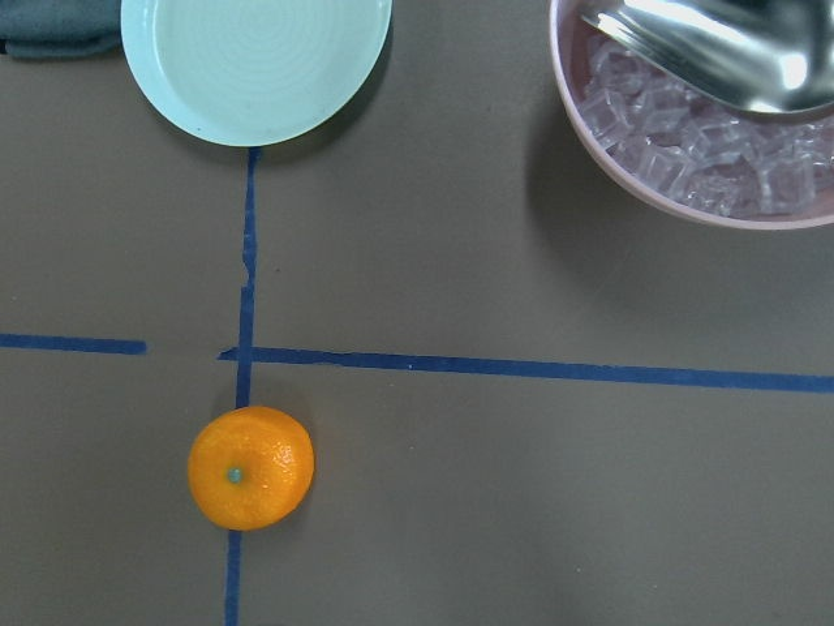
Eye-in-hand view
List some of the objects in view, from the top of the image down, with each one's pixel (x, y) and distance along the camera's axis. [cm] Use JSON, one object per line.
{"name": "dark gray cloth", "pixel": [31, 29], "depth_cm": 42.4}
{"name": "pink bowl", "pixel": [570, 34], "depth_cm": 32.2}
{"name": "metal scoop", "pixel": [757, 56], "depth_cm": 29.3}
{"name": "clear ice cube", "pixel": [614, 67], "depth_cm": 33.4}
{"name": "light green plate", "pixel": [224, 72], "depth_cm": 41.4}
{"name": "clear ice cube", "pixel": [662, 107], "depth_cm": 33.2}
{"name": "clear ice cube", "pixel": [603, 111], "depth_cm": 32.9}
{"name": "clear ice cube", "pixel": [710, 138], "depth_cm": 32.5}
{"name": "clear ice cube", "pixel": [766, 142], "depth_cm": 31.6}
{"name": "clear ice cube", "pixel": [628, 153], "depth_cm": 33.1}
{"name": "clear ice cube", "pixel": [662, 170], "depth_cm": 32.8}
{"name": "clear ice cube", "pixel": [787, 184], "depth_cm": 31.4}
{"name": "clear ice cube", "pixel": [733, 189], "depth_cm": 32.1}

